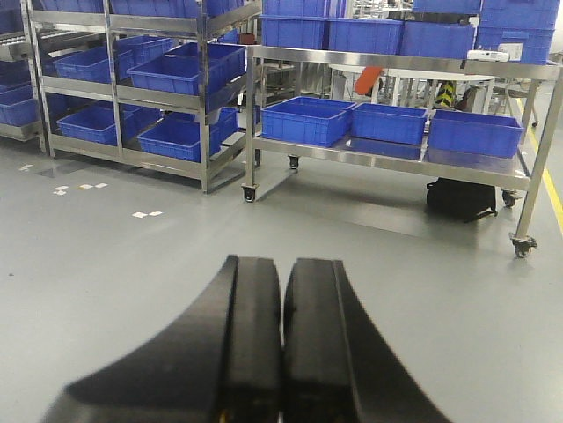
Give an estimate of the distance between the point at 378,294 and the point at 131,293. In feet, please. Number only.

3.1

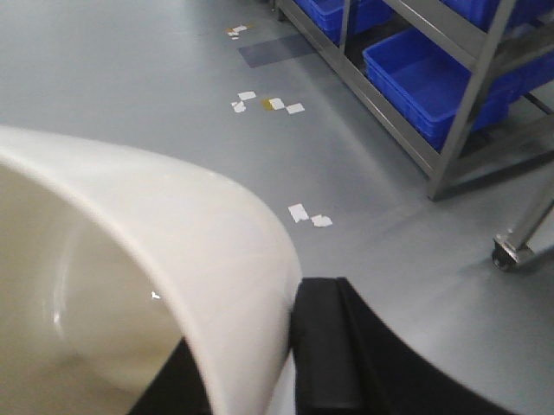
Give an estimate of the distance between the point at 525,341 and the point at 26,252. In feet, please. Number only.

4.0

